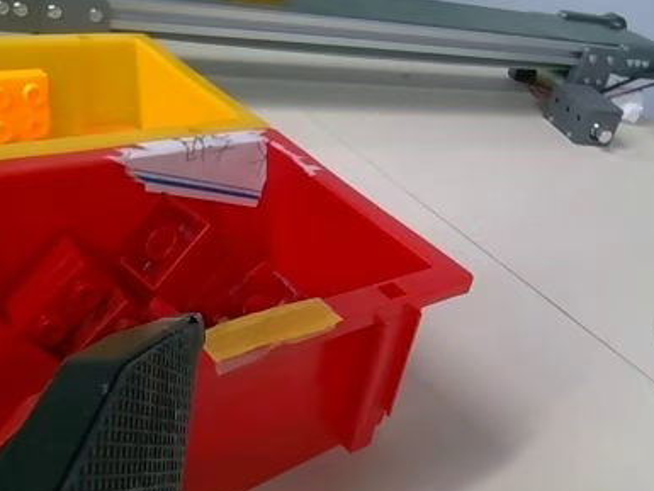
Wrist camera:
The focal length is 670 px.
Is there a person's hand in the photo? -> No, there isn't.
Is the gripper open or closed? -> It isn't possible to tell, because only one finger is in view.
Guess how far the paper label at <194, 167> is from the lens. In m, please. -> 0.258 meters.
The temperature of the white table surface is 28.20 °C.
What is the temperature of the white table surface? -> The table surface is at 28.20 °C.
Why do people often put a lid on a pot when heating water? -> A lid keeps the heat in, so the water boils sooner.
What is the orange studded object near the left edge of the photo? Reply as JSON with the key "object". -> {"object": "toy building brick"}
